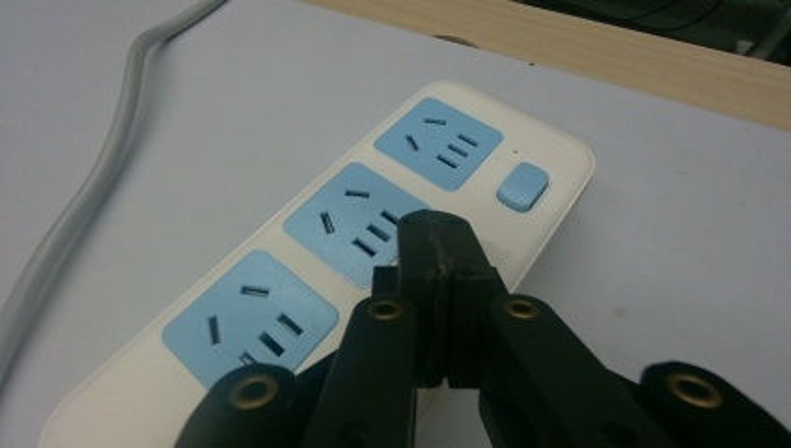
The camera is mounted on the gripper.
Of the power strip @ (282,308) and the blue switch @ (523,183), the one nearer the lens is the power strip.
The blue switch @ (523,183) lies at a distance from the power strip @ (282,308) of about 8 centimetres.
